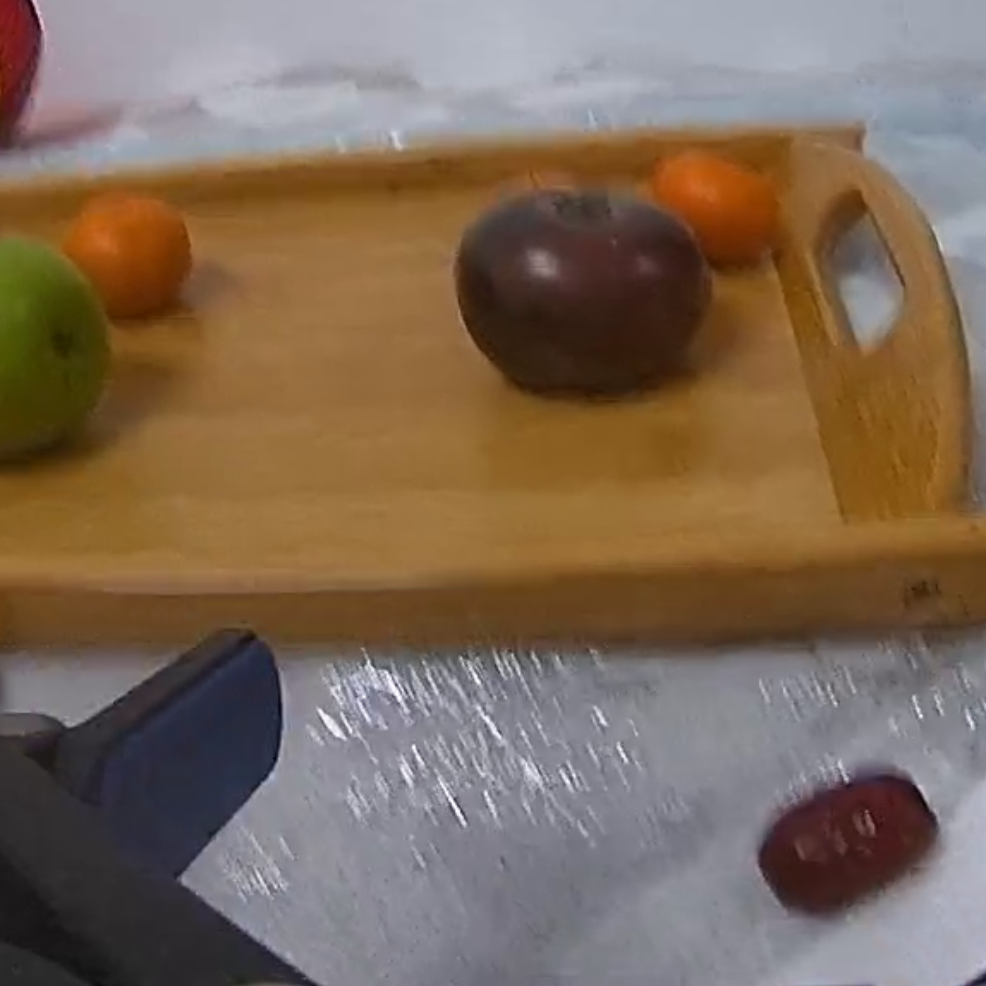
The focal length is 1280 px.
To place the wooden tray near column 304, row 459 at the dark brown fruit near column 581, row 289, the robot would have to move it horizontally to the right in the image.
In image terms, the vertical direction the wooden tray near column 304, row 459 must move to reach the dark brown fruit near column 581, row 289 is up.
